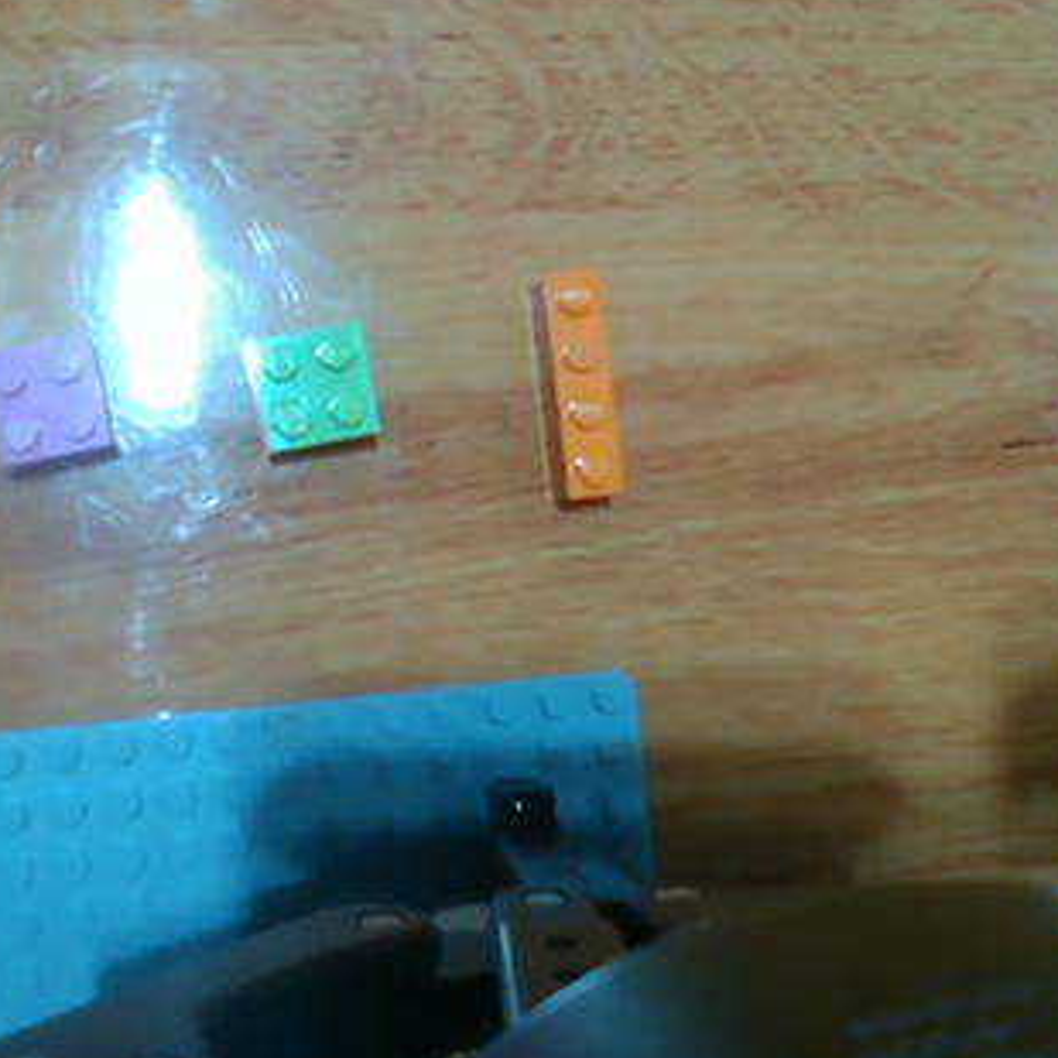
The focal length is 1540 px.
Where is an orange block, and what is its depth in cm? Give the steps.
Position in the image: (570, 292)
Endpoints: (565, 271), (588, 503)
Span in pixels = sqrt((588 - 565)^2 + (503 - 271)^2) = 233 px
Physical span ≈ 3.3 cm
Depth = focal length * physical span / span in pixels = 1540 * 3.3 / 233 = 21.8 cm
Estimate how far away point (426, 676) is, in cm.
22.6
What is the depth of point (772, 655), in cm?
22.9
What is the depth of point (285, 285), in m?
0.225
